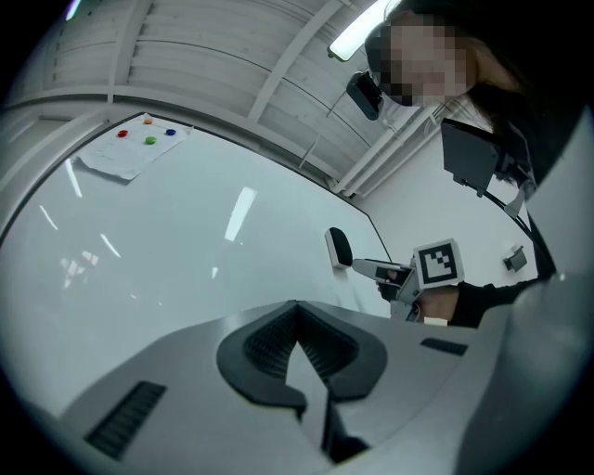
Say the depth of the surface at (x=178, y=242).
roughly 17.2 cm
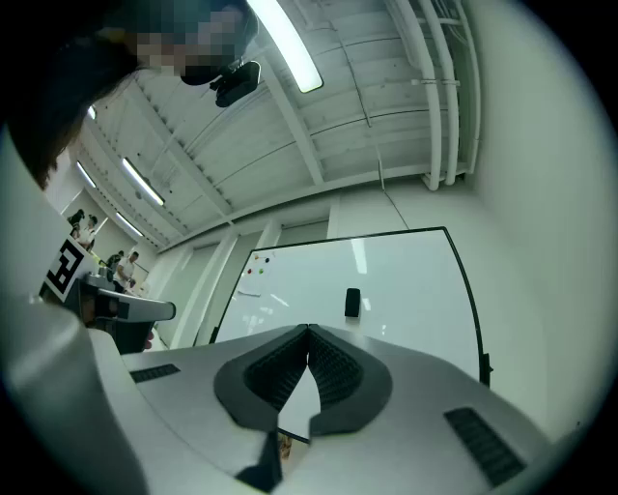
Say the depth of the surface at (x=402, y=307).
roughly 46.1 cm
